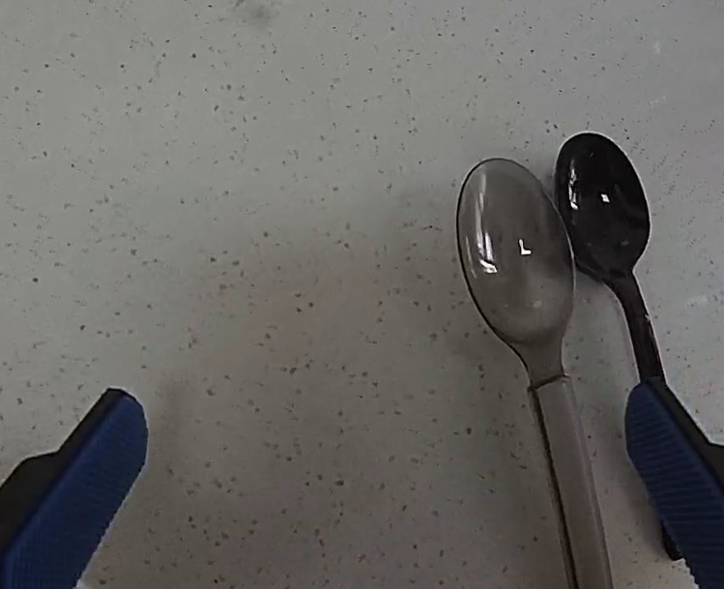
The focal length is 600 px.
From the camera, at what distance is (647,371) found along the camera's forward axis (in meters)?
0.150

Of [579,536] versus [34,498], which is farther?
[579,536]

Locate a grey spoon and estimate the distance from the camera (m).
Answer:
(551,355), 0.148 m

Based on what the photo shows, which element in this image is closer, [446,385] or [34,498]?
[34,498]

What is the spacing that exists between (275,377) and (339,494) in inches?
1.28

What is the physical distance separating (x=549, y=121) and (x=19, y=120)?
166mm

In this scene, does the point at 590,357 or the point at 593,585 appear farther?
the point at 590,357

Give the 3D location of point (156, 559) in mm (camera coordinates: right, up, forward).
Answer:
(-49, -64, 127)

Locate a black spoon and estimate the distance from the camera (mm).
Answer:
[609, 229], 159 mm

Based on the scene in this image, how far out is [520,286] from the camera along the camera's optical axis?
0.485 feet

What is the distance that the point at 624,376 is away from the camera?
0.158m

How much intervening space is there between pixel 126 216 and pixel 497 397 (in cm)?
10.9

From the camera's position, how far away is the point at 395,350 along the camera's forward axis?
0.494 ft

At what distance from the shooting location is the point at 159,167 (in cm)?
15.4

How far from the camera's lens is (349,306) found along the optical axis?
152 millimetres

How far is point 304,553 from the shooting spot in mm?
133

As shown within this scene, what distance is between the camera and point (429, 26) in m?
0.183

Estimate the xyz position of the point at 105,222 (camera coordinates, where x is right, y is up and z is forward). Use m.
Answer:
(-0.068, 0.018, 0.148)

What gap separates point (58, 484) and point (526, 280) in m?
0.117
